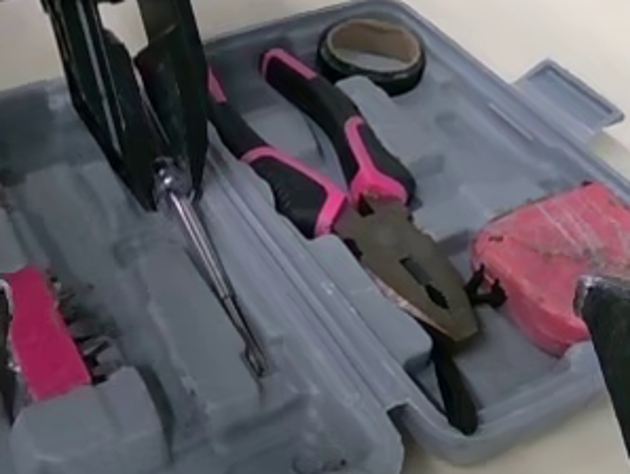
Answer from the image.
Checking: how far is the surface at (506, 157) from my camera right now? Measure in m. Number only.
0.314
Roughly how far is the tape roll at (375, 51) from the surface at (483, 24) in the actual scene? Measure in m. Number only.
0.072
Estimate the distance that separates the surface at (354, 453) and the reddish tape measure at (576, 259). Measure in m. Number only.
0.097
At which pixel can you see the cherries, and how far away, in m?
no cherries in this image
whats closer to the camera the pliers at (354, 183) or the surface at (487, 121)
pliers at (354, 183)
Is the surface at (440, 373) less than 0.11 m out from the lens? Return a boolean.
false
